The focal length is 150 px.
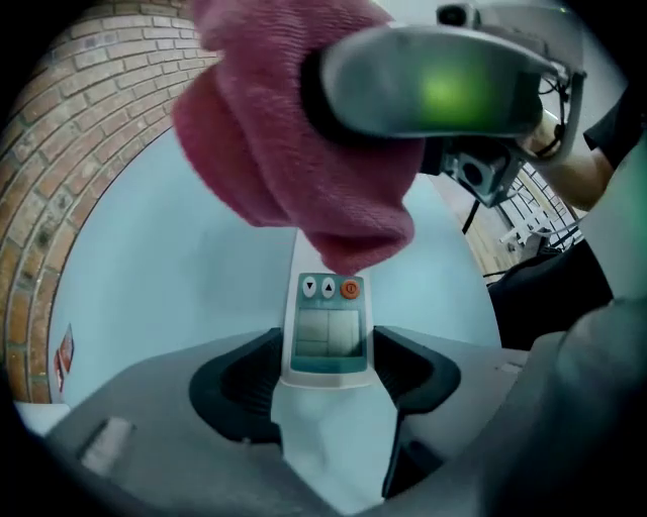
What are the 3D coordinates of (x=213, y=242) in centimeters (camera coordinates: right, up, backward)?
(-10.6, 1.1, -12.3)

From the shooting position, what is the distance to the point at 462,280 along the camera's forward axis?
133 mm

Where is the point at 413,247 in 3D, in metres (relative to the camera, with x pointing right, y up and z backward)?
(0.088, 0.006, -0.143)

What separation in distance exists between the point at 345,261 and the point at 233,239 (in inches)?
4.27

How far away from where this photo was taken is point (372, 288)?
0.12 m

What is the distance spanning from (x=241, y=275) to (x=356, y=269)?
0.09 m

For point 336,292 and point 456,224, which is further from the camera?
point 456,224

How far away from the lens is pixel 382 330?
0.205 feet

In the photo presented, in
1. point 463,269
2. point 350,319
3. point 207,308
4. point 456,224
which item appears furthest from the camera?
point 456,224

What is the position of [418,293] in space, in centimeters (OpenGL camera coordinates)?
(8.0, -3.5, -12.1)

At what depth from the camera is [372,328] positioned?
2.69 inches

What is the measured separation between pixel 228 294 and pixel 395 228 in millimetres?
123

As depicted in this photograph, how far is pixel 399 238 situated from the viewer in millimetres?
78

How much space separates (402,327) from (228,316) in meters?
0.13

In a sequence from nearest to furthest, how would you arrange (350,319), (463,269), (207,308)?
(350,319)
(207,308)
(463,269)

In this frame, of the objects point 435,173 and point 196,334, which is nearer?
point 196,334

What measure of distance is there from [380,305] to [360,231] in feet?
0.23

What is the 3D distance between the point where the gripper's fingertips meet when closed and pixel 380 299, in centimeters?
3.9

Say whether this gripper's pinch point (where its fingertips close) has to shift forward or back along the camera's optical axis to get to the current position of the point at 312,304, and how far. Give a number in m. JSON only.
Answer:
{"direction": "back", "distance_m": 0.038}

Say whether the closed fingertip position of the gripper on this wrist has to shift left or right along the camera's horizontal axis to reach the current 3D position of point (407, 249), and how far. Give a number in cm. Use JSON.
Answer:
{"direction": "right", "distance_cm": 7.2}

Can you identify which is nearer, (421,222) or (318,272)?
(318,272)

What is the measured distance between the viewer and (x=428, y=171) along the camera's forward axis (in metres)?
0.11

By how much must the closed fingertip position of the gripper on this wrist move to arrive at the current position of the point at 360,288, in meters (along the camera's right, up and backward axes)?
(0.009, 0.036, 0.032)

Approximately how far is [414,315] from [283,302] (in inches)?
4.16

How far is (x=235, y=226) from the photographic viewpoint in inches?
5.27

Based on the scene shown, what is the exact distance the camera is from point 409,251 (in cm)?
14.0

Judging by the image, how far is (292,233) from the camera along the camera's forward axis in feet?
0.44
